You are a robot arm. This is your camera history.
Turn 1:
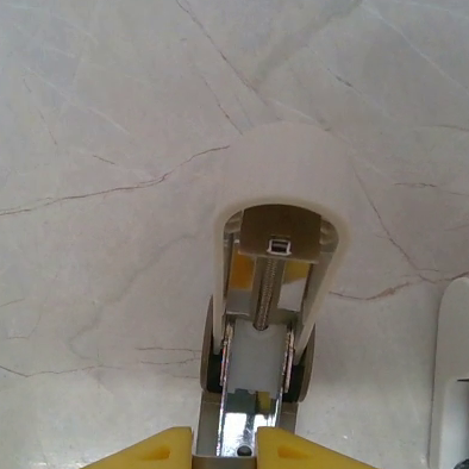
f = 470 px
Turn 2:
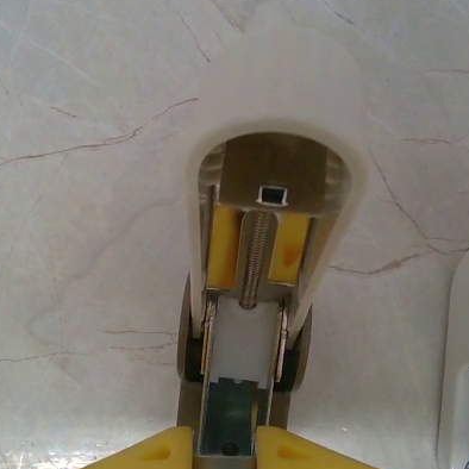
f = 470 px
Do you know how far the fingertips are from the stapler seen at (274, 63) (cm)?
7.3 centimetres.
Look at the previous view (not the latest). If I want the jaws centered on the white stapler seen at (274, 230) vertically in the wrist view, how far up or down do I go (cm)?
Up 4.5 centimetres.
